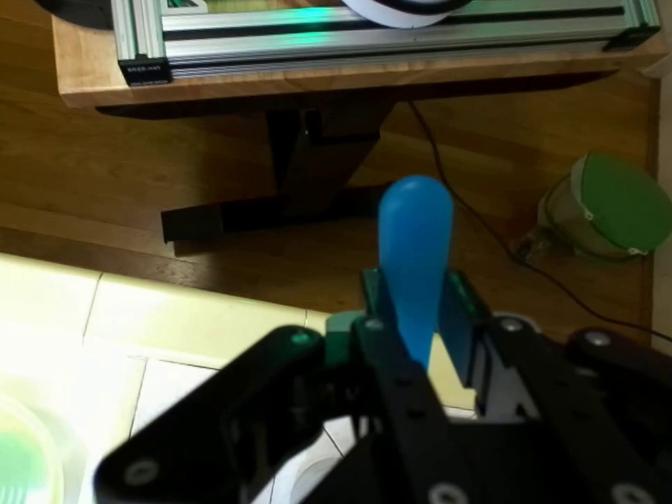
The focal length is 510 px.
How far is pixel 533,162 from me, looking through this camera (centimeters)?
148
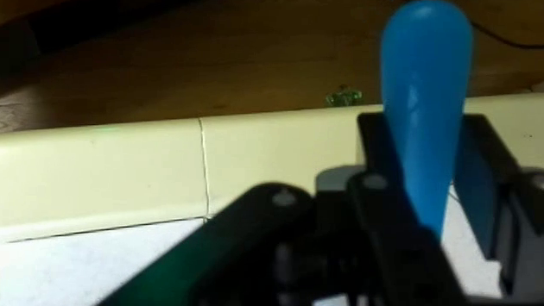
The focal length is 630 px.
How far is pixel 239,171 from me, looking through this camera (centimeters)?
37
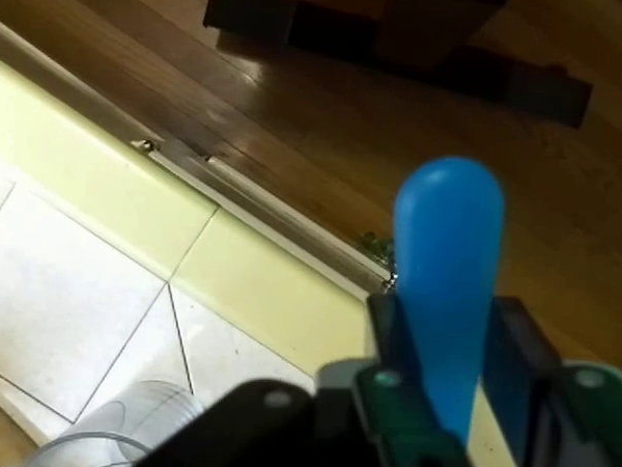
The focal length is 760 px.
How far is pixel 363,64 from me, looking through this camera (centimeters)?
123
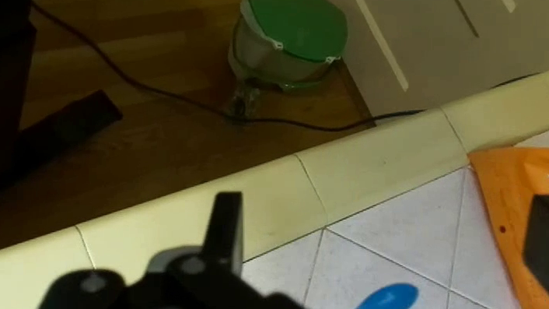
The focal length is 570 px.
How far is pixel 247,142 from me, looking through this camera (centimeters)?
144
